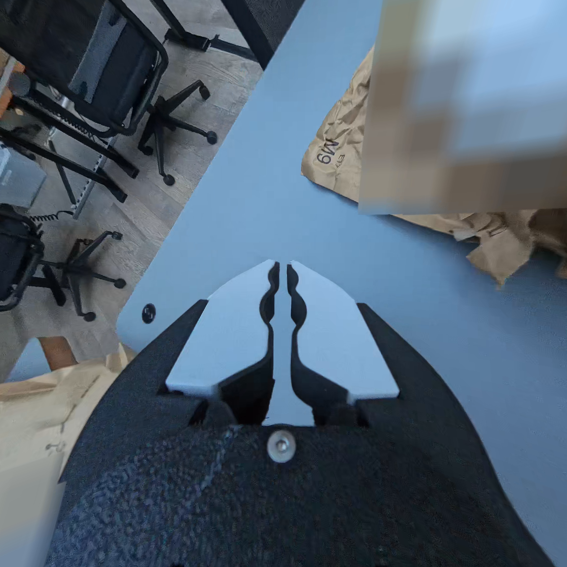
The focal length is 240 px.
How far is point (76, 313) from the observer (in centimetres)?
190.8

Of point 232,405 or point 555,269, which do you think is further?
point 555,269

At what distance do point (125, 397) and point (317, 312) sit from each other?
0.063 m

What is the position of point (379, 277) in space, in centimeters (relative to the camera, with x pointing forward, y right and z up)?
(25.8, 10.4, 0.6)

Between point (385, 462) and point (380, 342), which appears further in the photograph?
point (380, 342)

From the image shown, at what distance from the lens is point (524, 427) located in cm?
19.4

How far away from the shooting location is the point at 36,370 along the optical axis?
0.329 m

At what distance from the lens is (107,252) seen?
185.6 cm

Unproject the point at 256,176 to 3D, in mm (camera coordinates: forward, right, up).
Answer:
(350, -39, 158)

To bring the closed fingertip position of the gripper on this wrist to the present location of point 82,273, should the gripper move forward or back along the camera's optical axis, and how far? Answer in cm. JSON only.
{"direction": "forward", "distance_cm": 152.7}

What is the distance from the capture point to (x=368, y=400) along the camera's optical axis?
0.062 m

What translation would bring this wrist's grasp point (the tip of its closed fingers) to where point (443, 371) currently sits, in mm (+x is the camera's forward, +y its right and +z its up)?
(80, 150, -93)

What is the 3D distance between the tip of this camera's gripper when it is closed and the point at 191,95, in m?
2.147

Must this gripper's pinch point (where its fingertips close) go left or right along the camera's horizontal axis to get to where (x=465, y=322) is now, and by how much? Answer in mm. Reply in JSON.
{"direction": "right", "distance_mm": 169}

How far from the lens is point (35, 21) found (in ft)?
2.859

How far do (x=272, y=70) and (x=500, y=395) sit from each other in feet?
1.631

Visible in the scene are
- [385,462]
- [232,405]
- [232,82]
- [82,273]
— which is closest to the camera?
[385,462]

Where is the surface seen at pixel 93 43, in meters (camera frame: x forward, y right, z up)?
(1.034, -0.828, 1.045)

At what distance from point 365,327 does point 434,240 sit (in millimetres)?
208

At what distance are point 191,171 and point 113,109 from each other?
47.4 cm

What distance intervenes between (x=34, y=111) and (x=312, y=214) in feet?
6.874

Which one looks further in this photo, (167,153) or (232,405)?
(167,153)

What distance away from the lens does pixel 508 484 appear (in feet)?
0.635

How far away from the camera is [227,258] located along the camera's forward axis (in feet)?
1.154

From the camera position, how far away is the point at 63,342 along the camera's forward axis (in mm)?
359

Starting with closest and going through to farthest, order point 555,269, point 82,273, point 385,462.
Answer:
point 385,462 → point 555,269 → point 82,273

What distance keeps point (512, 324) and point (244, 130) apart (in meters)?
0.413
